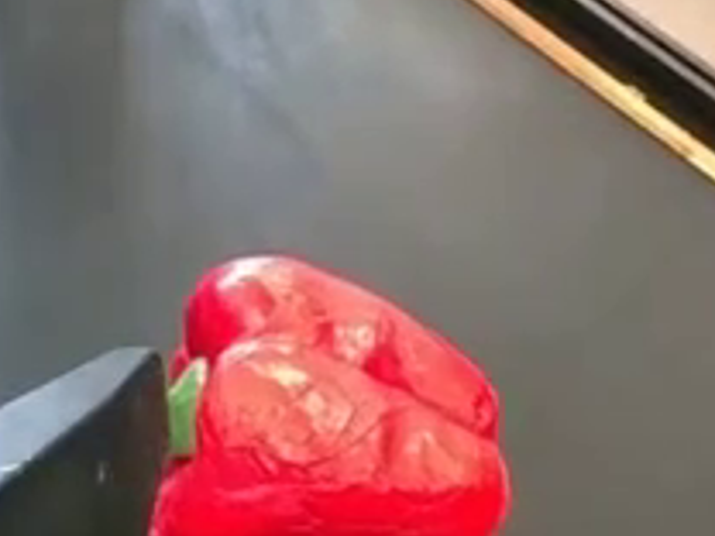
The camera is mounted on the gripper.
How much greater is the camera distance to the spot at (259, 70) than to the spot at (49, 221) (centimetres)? 6.9
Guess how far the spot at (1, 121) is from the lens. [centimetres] 33.5
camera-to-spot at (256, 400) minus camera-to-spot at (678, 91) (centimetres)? -21.4
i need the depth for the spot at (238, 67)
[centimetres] 38.1
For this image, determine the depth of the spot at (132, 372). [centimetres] 10.2
